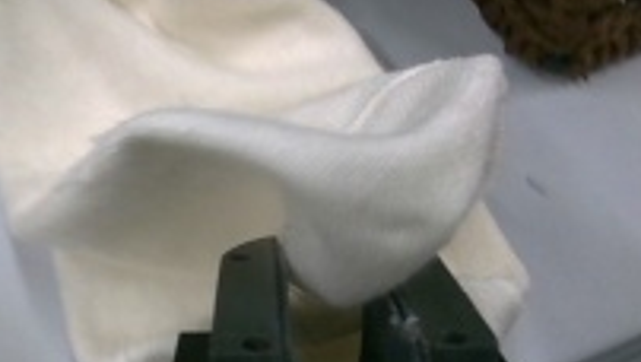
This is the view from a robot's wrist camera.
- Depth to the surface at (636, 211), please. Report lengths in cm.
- 13.4 cm.
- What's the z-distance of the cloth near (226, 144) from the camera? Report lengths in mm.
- 93 mm.
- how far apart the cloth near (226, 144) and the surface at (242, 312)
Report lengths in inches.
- 1.0 in.
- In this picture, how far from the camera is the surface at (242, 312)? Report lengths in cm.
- 7.8 cm.
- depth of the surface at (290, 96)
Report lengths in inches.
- 4.6 in.
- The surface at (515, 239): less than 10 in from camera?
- Yes.
